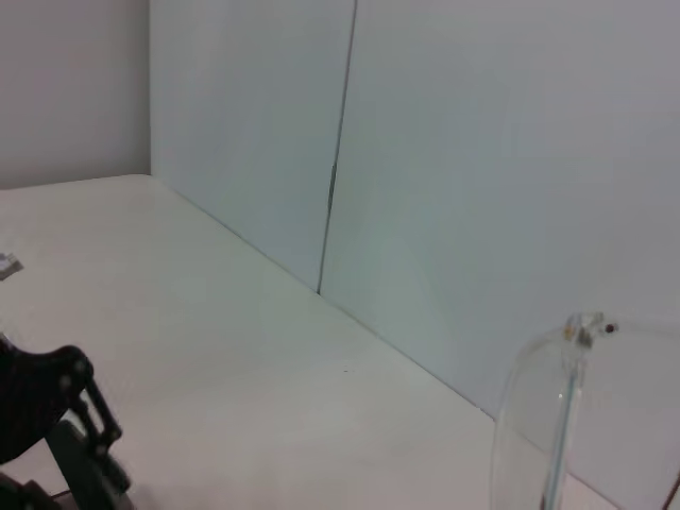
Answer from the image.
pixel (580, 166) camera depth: 46.5 centimeters
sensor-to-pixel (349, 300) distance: 68.8 centimeters
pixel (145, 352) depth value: 58.4 centimeters
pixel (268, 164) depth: 74.1 centimeters
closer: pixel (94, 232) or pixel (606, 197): pixel (606, 197)
